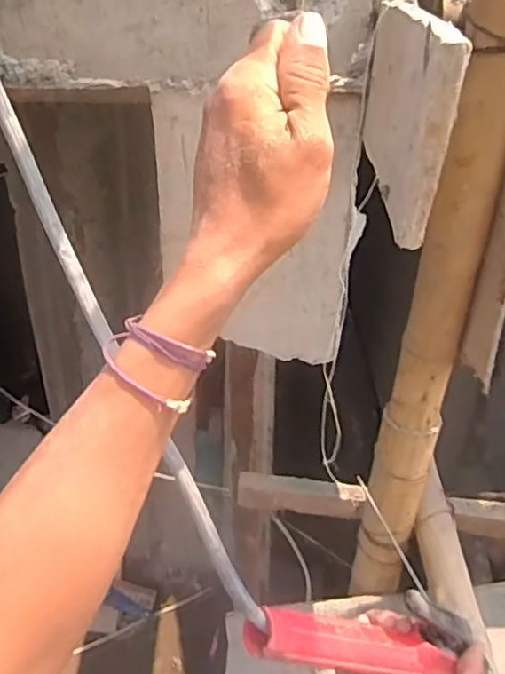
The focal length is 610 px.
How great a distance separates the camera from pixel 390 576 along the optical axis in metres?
1.211

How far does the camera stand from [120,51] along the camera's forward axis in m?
0.442

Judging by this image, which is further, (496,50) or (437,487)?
(437,487)

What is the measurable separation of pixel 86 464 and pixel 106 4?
0.331 metres

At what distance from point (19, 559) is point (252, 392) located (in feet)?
3.712

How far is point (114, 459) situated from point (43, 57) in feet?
1.065

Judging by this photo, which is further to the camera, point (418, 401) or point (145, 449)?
point (418, 401)

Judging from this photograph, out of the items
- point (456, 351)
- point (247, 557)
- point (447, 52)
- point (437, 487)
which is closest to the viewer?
point (447, 52)

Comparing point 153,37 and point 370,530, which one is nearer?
point 153,37

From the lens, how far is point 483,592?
1204mm

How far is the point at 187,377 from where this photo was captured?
29.4cm

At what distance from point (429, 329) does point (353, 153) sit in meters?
0.481

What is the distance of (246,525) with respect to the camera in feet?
5.414

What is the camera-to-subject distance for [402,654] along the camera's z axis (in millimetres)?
511

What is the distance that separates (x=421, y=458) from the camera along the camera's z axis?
1.054 m

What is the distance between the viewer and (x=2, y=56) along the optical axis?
434 millimetres

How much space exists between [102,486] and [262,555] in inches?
58.41

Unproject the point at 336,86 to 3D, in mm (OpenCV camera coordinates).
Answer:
(63, -186, 451)

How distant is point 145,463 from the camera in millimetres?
300

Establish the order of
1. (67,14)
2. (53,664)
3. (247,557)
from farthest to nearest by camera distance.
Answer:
(247,557)
(67,14)
(53,664)

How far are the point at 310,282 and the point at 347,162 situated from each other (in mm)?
115

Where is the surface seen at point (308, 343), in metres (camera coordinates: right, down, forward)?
(0.051, 0.005, 0.581)

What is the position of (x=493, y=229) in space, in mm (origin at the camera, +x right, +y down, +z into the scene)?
(309, -140, 809)
